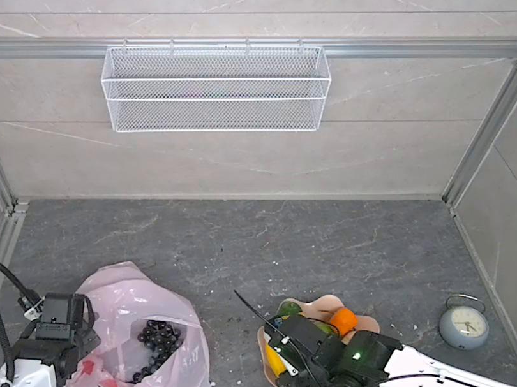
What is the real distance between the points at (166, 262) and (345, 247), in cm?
43.6
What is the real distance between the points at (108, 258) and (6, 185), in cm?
35.7
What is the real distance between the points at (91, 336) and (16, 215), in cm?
57.7
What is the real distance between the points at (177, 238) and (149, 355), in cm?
32.2
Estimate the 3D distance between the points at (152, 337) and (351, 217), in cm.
60.1
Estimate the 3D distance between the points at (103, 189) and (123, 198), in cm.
6.6
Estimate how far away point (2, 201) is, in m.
1.233
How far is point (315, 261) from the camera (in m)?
1.105
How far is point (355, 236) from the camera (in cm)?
115.0
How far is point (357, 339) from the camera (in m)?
0.590
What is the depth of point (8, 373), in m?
0.553
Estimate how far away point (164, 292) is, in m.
0.885
